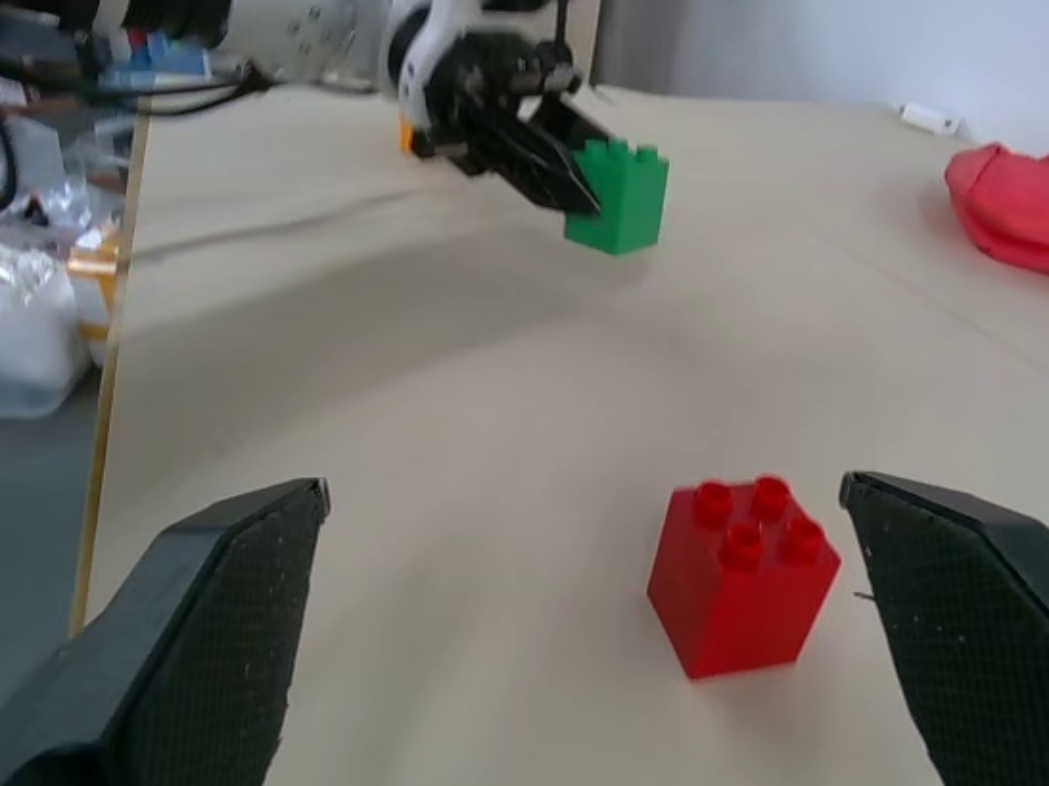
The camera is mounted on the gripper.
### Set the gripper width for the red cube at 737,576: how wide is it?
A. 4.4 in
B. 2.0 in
B

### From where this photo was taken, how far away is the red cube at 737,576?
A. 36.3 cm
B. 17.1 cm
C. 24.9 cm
B

